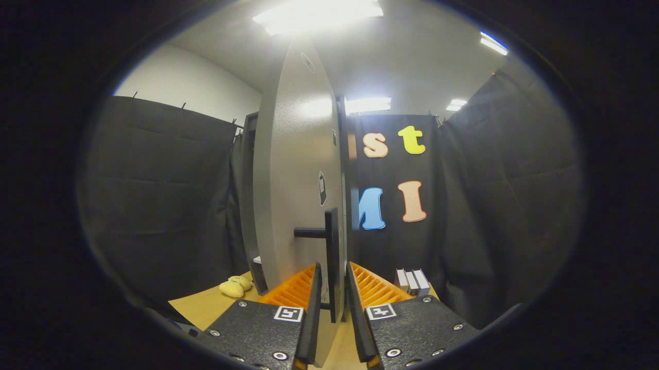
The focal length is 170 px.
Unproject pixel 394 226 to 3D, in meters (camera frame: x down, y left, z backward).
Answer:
(0.278, -0.423, -1.086)

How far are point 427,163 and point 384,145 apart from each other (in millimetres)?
342

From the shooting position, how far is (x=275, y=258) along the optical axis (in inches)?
4.36

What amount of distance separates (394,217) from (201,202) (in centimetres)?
137.5

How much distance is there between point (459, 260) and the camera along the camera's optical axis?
30.30 inches

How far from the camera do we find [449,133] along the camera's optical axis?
929 millimetres

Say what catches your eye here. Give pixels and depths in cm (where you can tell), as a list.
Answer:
- small yellow soft toy [236,287]: 59.1 cm
- dark booth curtain [170,205]
- wooden desk [206,306]
- dark handle [332,257]
- cabinet [248,205]

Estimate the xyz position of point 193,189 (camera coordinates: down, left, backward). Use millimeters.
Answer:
(-15, 971, -884)

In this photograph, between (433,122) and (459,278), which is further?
(433,122)

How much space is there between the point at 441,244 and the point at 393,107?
2.528 m

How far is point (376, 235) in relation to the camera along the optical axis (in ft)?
3.642

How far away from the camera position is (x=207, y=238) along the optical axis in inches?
36.90

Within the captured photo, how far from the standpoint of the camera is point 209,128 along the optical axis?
37.90 inches

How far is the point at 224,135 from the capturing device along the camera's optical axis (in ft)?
3.669

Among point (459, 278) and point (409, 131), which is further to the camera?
point (409, 131)

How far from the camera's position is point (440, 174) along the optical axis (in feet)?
3.282

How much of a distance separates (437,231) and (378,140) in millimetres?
859
